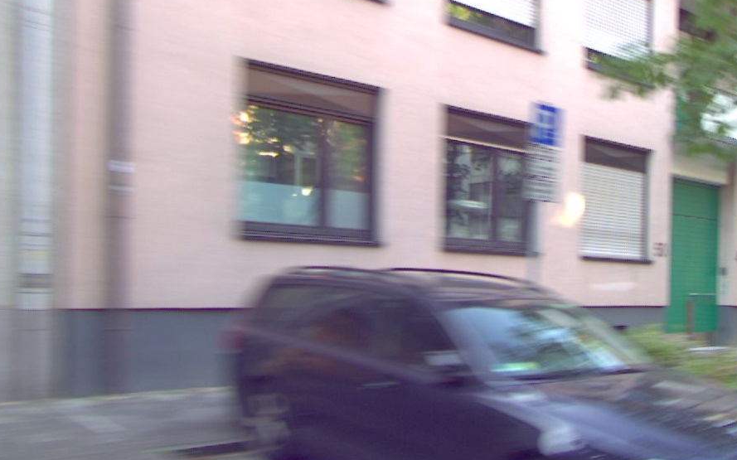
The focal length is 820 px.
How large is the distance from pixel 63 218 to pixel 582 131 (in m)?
8.43

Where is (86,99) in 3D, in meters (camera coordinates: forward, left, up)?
(8.19, 2.75, 1.22)

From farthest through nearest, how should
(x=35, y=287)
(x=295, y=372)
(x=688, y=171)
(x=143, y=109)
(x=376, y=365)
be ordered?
(x=688, y=171), (x=143, y=109), (x=35, y=287), (x=295, y=372), (x=376, y=365)

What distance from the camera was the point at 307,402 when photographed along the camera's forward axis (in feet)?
19.1

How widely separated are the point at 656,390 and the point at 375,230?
6.62m

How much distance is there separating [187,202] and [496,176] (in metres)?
5.18

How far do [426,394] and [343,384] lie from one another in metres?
0.83

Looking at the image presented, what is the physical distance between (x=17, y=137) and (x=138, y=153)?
3.75 feet

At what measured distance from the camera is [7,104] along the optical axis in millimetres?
7849

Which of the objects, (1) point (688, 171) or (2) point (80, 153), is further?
(1) point (688, 171)

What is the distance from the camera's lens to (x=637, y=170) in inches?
576

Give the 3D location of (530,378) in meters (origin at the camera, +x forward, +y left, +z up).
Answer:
(4.44, -0.89, -0.78)

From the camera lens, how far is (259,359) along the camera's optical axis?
6.50 metres

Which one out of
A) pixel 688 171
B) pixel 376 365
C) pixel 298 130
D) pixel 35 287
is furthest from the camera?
pixel 688 171

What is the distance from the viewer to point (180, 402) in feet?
25.6

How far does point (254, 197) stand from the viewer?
9936 mm

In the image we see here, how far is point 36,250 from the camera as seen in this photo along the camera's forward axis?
775 centimetres

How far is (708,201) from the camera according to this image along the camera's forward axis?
647 inches

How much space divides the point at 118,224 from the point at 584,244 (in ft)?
26.6

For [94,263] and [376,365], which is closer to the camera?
[376,365]

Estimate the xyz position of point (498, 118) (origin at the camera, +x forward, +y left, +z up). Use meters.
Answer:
(12.13, -1.91, 1.55)

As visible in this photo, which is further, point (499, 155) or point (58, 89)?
point (499, 155)

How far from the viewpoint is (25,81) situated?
795 cm
